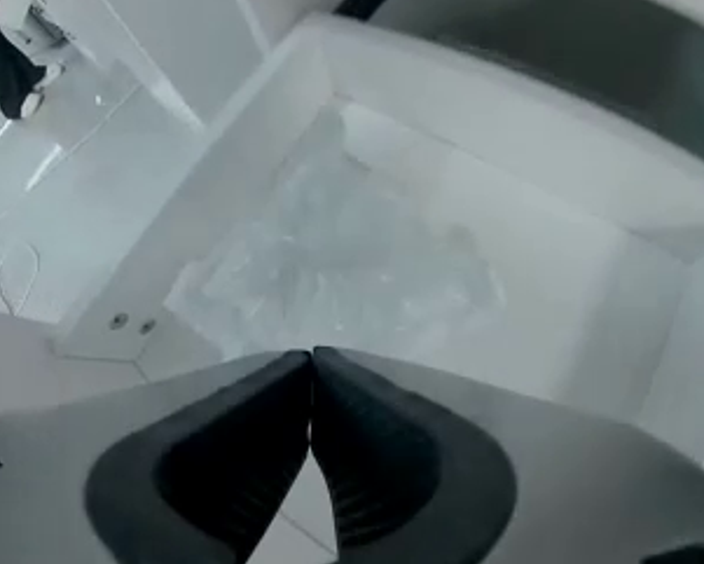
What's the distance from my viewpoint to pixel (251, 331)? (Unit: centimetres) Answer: 24.5 centimeters.
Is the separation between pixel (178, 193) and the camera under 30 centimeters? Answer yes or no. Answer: Yes.
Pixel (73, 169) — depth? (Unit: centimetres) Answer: 98.0 centimeters.
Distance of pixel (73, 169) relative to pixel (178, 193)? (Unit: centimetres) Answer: 121.3 centimeters.
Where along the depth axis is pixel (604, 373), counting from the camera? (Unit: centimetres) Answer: 20.8 centimeters.
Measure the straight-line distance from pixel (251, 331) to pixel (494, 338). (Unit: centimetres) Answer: 15.8 centimeters.
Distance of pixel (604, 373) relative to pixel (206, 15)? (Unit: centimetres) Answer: 95.6 centimeters.
